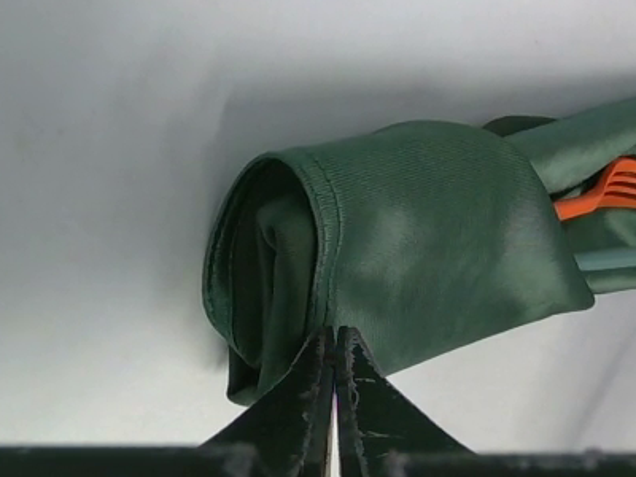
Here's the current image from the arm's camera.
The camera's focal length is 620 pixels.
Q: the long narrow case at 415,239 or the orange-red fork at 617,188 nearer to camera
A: The long narrow case.
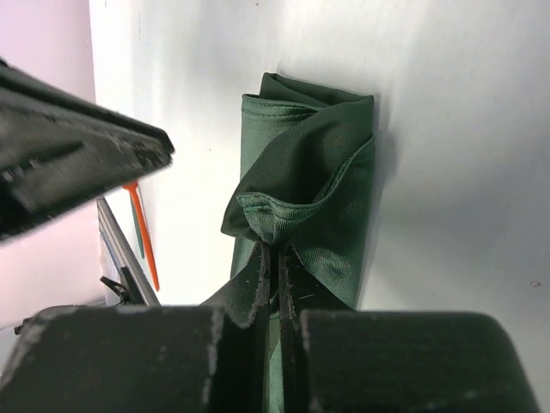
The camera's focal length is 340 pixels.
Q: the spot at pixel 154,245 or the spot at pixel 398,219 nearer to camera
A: The spot at pixel 398,219.
